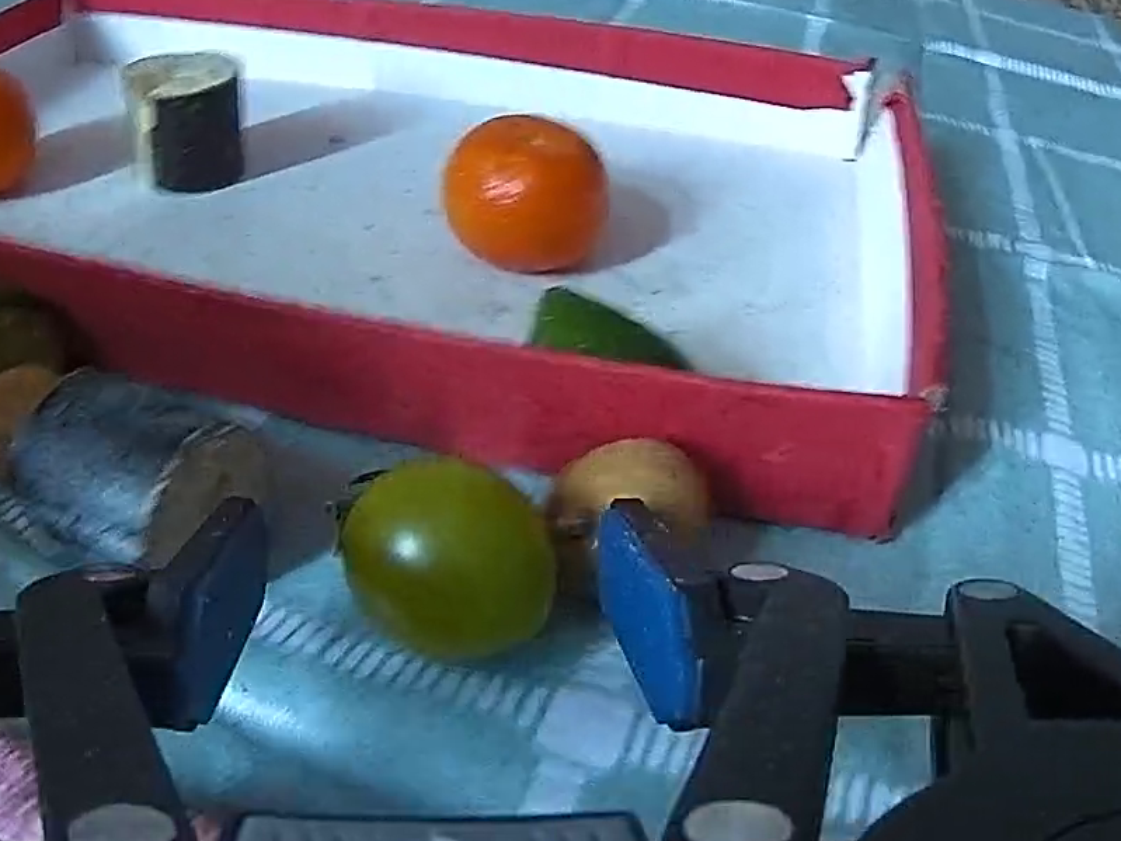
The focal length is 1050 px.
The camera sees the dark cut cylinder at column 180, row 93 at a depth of 0.29 m.
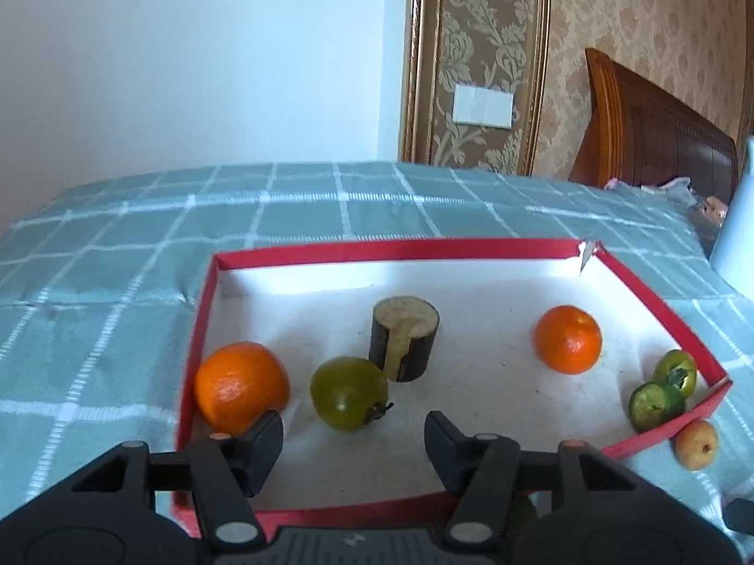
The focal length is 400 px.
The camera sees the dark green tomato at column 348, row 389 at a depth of 0.17 m.
